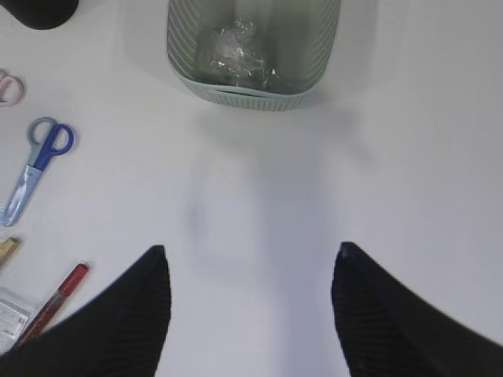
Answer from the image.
Which way is the blue scissors at pixel (44, 151), left or right of the gripper jaws?
Answer: left
Report the distance the blue scissors at pixel (44, 151) lies ahead of the fingertips along the gripper's heading. No need to be exact.
Answer: approx. 298 mm
